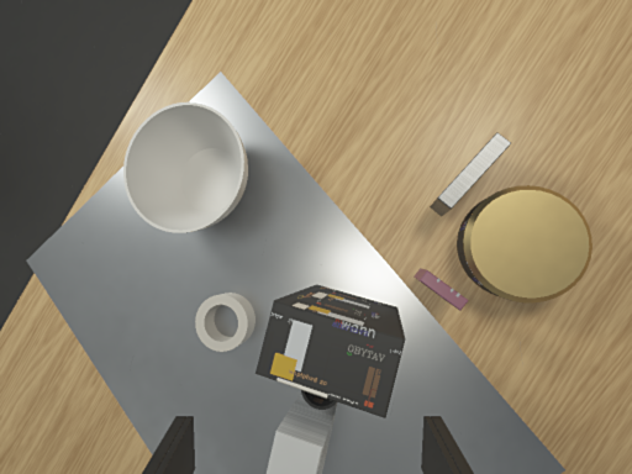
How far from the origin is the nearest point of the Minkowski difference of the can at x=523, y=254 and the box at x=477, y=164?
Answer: Approx. 0.5 inches.
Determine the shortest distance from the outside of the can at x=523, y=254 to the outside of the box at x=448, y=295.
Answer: Approx. 0.7 inches.
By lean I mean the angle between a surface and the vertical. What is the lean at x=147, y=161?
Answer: Approx. 20°.
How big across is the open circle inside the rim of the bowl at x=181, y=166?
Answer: Approx. 4.0 inches.
